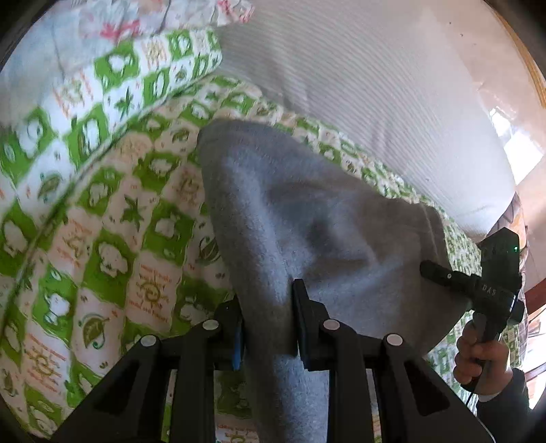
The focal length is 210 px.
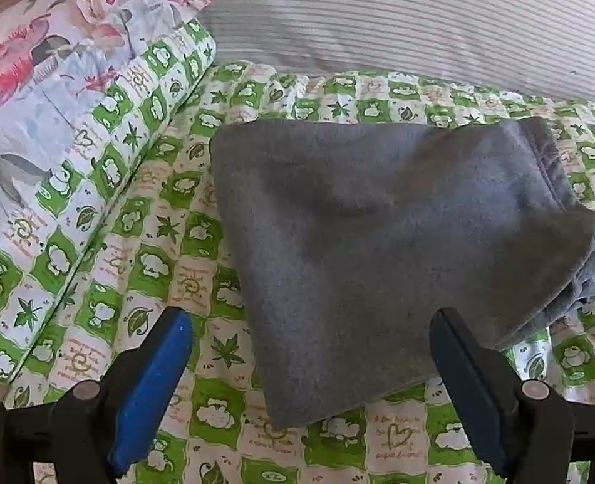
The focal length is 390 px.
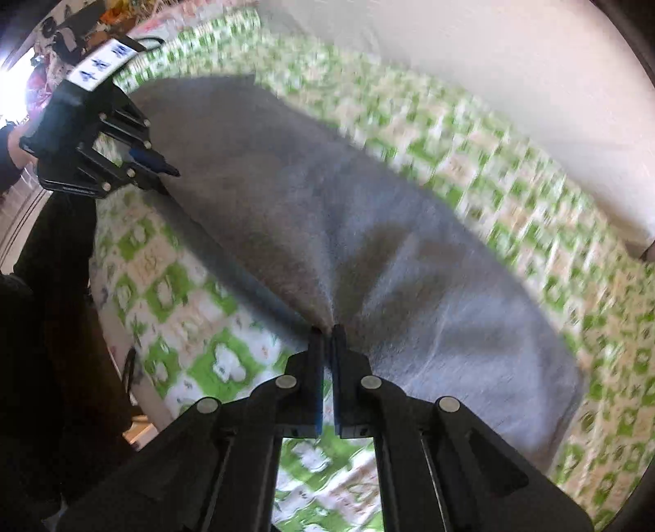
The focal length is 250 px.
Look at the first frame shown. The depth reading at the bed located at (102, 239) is 110 mm.
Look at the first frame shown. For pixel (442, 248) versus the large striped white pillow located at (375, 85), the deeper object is the large striped white pillow located at (375, 85).
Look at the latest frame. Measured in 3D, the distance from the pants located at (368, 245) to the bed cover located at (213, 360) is 116 mm.
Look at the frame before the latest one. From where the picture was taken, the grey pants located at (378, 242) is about 257 mm away.
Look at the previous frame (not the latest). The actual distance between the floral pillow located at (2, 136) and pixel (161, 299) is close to 167 mm.
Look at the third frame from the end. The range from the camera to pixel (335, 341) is 66 mm.
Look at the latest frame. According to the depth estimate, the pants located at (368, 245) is 155 mm from the camera.
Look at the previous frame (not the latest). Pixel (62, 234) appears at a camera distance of 259 mm.
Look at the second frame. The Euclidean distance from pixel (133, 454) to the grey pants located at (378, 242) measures 213 mm.
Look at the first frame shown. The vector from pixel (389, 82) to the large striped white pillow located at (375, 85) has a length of 35 mm.
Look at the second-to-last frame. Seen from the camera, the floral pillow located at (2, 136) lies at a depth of 195 mm.
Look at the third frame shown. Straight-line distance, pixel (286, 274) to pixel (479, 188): 201 mm.
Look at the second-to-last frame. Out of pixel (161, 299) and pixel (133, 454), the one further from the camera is pixel (161, 299).
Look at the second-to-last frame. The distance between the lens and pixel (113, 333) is 258 mm.
